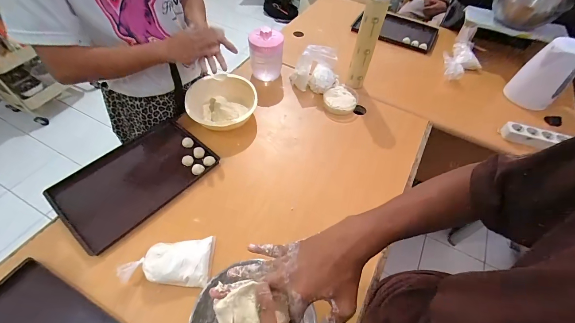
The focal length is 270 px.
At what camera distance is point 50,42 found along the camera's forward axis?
57.0cm

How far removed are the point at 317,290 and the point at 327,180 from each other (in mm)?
577

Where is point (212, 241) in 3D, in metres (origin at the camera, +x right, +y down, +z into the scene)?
(-0.174, 0.185, 0.632)

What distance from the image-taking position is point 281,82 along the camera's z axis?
0.994m

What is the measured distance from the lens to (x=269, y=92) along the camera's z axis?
998mm

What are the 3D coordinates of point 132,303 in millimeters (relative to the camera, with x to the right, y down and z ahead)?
(-318, 292, 561)

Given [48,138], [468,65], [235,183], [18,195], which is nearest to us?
[235,183]

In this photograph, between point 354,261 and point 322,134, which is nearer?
point 354,261

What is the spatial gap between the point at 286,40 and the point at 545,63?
3.172ft

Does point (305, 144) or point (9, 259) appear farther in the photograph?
point (305, 144)

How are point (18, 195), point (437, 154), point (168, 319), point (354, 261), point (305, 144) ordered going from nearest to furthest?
point (354, 261)
point (168, 319)
point (305, 144)
point (437, 154)
point (18, 195)

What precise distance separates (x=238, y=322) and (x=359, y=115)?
77.5cm

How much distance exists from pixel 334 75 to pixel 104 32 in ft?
2.312

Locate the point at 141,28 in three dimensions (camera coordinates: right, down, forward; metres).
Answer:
(-0.380, -0.345, 0.709)

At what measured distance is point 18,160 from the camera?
62.78 inches

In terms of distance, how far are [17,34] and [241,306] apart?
69.5cm

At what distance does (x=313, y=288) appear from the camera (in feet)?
1.019

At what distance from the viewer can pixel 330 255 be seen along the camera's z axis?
32.7cm

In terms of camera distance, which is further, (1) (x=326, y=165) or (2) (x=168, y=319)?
(1) (x=326, y=165)

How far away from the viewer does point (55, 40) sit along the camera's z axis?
567 millimetres

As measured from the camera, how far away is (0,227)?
1372 mm

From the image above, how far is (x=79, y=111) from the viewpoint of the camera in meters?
1.829

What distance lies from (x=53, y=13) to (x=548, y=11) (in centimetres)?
153.5
